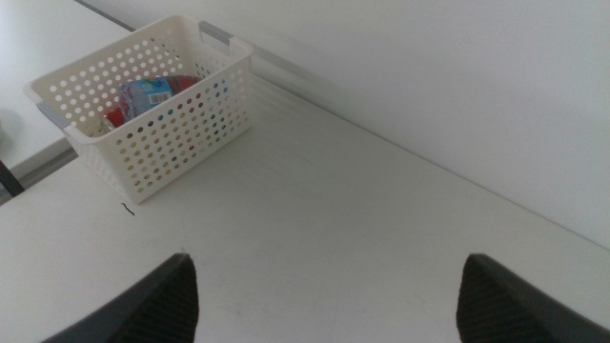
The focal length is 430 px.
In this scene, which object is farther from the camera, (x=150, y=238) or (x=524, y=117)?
(x=150, y=238)

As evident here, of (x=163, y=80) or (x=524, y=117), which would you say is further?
(x=163, y=80)

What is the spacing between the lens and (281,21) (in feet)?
2.29

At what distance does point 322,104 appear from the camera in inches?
29.88

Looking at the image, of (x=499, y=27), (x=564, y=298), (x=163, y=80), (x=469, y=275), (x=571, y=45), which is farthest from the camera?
(x=163, y=80)

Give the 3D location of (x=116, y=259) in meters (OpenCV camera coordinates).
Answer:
(-0.234, 0.110, 0.556)

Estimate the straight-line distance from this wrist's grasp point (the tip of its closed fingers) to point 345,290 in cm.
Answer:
42.4

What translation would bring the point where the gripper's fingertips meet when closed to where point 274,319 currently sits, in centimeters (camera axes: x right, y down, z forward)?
(-3.6, 13.7, 38.1)

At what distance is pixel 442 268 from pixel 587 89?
0.26m

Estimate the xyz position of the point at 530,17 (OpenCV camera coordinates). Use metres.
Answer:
(0.243, -0.164, 0.454)

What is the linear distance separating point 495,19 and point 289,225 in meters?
0.35

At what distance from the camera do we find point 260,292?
0.52 metres

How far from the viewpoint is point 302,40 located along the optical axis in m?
0.69

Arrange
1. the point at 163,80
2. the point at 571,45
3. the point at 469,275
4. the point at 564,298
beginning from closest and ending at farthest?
the point at 469,275 → the point at 571,45 → the point at 564,298 → the point at 163,80

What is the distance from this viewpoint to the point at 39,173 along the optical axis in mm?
689

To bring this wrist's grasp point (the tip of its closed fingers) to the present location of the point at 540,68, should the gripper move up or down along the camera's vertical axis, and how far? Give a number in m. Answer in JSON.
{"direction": "up", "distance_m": 0.149}

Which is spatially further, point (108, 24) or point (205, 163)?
point (108, 24)

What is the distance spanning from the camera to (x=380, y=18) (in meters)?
0.57

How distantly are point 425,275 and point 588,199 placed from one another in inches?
8.89

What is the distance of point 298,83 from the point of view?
2.509 feet

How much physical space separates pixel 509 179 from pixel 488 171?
2.9 centimetres

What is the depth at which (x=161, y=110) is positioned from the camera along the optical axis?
1.775 ft

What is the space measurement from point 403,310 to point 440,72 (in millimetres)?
305

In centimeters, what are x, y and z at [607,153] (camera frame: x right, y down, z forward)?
(35.1, -2.3, 49.0)

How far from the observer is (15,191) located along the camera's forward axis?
2.086 ft

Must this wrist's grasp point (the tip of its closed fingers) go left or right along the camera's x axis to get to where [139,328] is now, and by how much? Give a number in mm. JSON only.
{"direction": "left", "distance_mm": 38}

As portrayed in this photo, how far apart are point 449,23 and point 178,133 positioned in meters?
0.38
